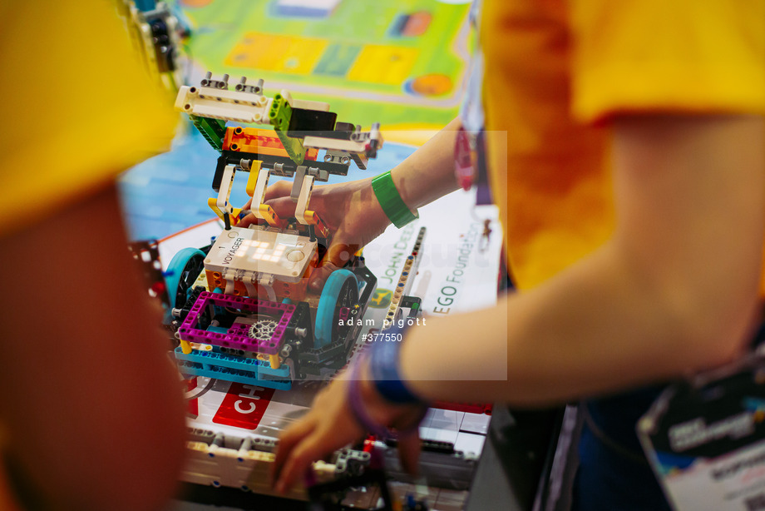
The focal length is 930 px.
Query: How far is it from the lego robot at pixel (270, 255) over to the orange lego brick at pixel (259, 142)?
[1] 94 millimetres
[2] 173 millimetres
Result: [1] 94 millimetres
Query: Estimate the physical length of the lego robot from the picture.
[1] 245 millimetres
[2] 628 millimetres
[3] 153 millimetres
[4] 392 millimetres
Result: [1] 245 millimetres
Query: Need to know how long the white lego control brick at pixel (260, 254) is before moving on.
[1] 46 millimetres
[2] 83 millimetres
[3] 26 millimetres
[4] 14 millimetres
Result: [2] 83 millimetres
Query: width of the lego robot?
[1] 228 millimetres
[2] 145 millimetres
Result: [2] 145 millimetres
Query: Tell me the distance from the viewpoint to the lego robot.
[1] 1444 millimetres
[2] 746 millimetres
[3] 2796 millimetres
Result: [2] 746 millimetres
